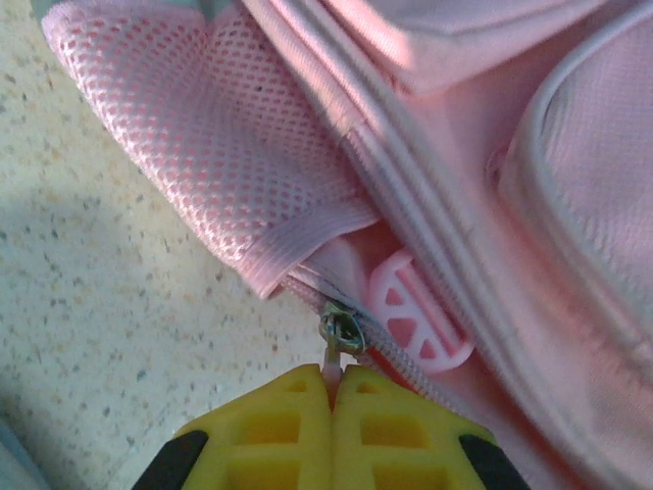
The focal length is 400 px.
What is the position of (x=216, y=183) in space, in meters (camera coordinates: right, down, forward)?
(-0.029, -0.016, 0.107)

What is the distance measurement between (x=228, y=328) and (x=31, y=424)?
3.17 inches

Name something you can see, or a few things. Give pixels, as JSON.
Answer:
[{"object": "mesh side pocket", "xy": [205, 143]}]

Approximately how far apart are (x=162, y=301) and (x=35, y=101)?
3.50 inches

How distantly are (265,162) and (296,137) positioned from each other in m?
0.020

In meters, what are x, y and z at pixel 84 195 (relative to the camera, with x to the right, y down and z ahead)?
(-0.094, -0.019, 0.152)

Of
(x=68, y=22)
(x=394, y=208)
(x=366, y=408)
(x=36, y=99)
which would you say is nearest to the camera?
(x=366, y=408)

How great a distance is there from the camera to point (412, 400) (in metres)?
0.073

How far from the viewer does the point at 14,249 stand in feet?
0.483

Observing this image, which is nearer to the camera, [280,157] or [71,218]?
[280,157]

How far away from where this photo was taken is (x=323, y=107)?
0.422 ft

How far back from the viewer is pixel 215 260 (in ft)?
0.538

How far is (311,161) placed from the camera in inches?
5.14

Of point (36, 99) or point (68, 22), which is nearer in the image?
point (68, 22)

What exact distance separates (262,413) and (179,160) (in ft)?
0.227

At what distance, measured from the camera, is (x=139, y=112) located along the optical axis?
0.336ft

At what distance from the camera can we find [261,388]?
0.255 feet

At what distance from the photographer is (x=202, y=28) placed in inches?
4.84
